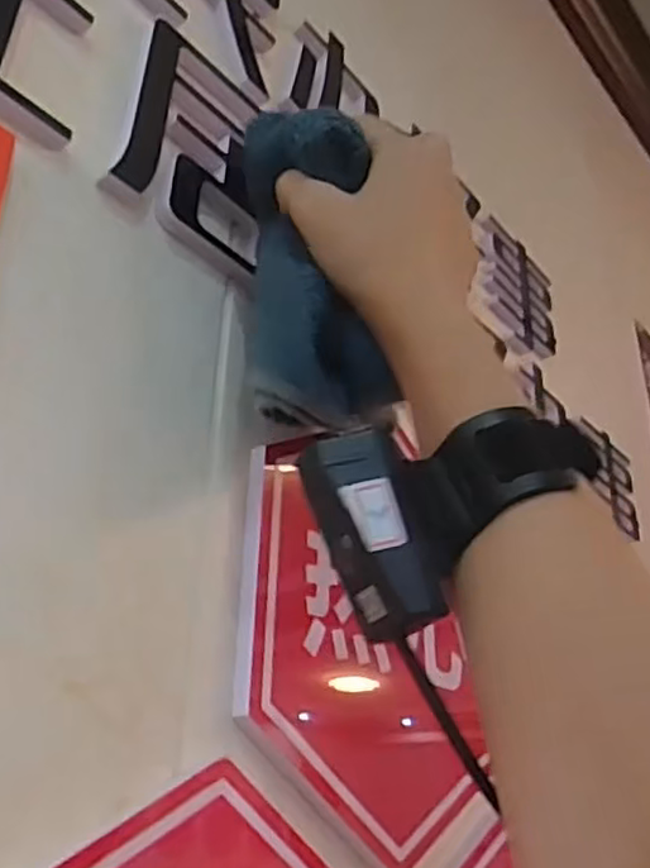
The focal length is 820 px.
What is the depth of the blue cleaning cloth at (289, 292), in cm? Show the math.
Edge pixels: (289, 111), (330, 429)
Actual span ≈ 14.5 cm
Apparent span = √((330 - 289)² + (429 - 111)²) = 321 px
Depth = focal length · actual span / apparent span = 820 · 14.5 / 321 = 37.0 cm
